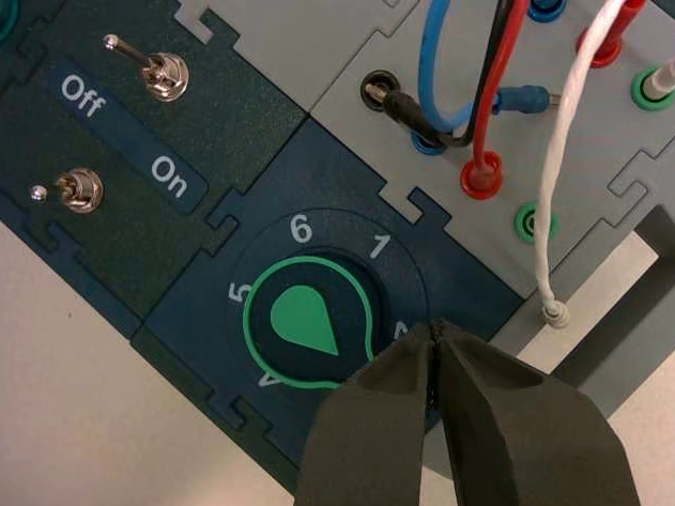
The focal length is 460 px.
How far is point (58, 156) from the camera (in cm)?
16.9
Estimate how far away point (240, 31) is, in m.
0.159
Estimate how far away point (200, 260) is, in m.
0.164
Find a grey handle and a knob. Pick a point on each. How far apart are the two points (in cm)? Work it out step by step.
Grey handle: at (650, 290), depth ≈ 15.8 cm
Knob: at (308, 322), depth ≈ 14.2 cm
Gap in the image plane ≈ 11.6 cm
Depth gap = 15.8 - 14.2 = 1.6 cm
Straight-line distance = √(gap in the image plane² + depth gap²) = √(11.6² + 1.6²) = 11.7 cm
